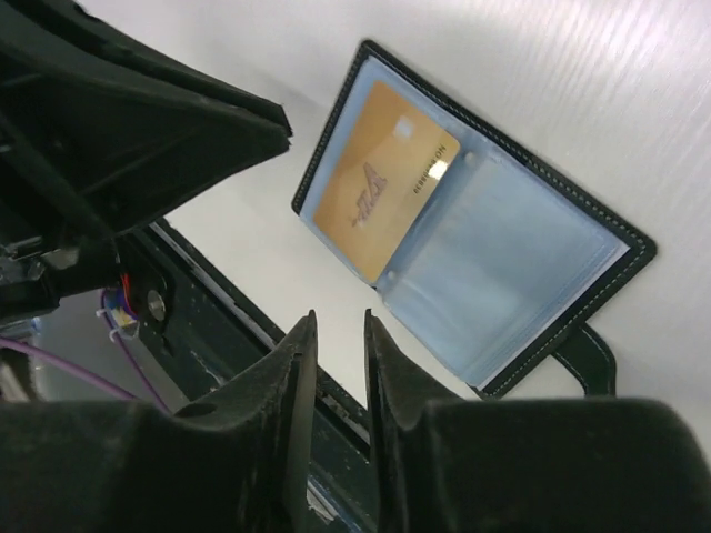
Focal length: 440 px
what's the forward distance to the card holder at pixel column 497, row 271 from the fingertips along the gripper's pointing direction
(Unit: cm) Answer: 4.0 centimetres.
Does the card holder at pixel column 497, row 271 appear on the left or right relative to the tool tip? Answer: Right.
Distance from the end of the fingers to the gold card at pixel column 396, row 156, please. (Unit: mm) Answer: 92 millimetres.
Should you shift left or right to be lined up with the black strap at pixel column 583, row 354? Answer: Right.
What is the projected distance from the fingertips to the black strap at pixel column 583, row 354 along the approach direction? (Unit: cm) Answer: 0.6 centimetres.
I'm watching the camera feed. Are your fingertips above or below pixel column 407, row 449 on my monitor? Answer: Above.
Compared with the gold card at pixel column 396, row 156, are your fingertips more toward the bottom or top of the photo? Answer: Bottom.
